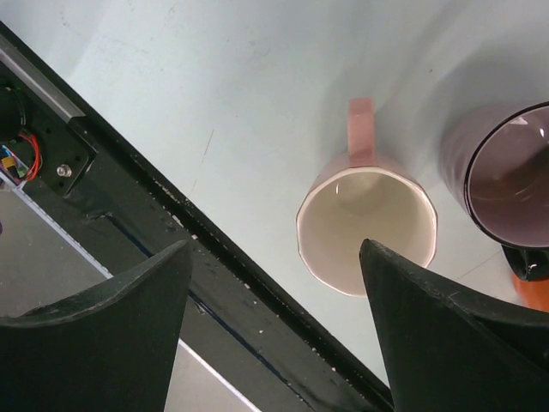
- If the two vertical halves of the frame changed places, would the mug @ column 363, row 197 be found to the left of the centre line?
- Yes.
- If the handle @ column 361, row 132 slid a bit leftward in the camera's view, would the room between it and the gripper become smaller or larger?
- Smaller.
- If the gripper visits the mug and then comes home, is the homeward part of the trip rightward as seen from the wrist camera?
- No.
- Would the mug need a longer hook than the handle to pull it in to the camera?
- Yes.
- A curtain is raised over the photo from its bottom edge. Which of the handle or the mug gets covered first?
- The mug.
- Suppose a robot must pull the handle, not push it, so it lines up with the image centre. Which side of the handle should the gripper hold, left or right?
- Left.
